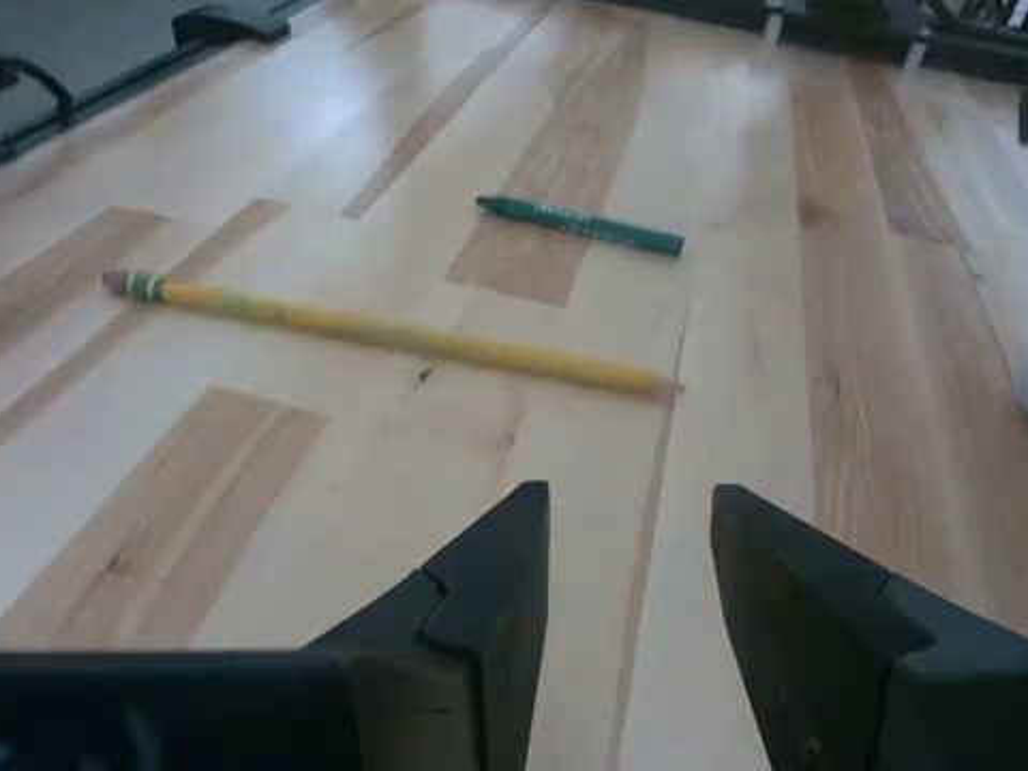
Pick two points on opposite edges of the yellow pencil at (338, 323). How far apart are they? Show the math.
Real size: about 19.0 cm
Endpoints: (103, 279), (675, 388)
Size in the image = sqrt((675 - 103)^2 + (388 - 279)^2) = 582 px
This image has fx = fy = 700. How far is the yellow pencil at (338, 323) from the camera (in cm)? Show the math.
Distance = focal length * real size / size in the image = 700 * 19.0 / 582 = 22.9 cm
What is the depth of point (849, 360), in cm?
24.9
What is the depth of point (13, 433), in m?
0.182
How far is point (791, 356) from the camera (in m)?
0.247
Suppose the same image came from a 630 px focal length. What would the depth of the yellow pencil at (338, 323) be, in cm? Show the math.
Distance = focal length * real size / size in the image = 630 * 19.0 / 582 = 20.6 cm
